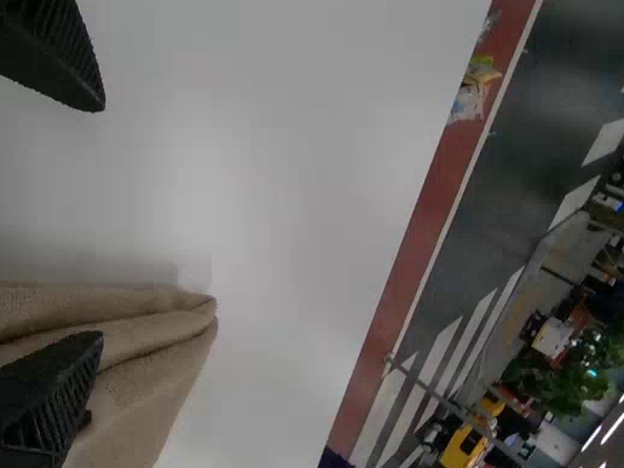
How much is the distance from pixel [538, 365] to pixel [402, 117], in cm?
Best guess: 1100.3cm.
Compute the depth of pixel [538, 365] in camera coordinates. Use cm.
Depth: 1006.1cm.
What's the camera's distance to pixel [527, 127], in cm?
362.3cm from the camera.
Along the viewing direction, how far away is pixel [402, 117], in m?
I'd estimate 0.467m.
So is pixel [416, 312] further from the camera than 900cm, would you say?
No
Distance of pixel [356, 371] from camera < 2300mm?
No
